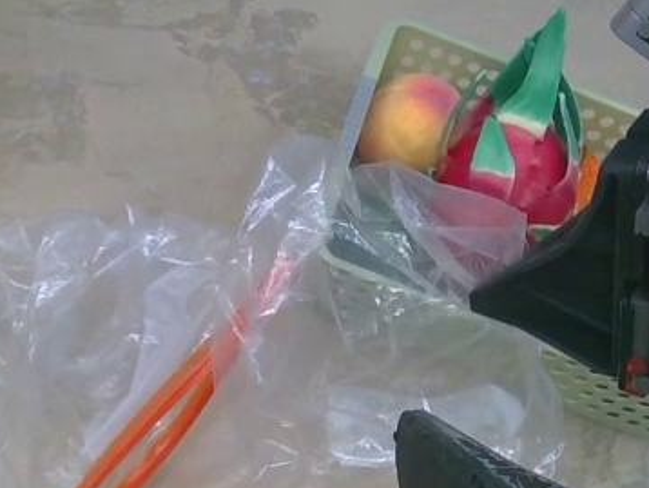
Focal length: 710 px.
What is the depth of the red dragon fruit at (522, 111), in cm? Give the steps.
Physical size ~ 7.4 cm
Endpoints: (462, 96), (580, 126)
Size in the image = sqrt((580 - 462)**2 + (126 - 96)**2) = 122 px
Distance from the camera = focal length * physical size / size in the image = 710 * 7.4 / 122 = 43.1 cm
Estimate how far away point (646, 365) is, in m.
0.272
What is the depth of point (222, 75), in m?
0.550
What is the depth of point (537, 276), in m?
0.311
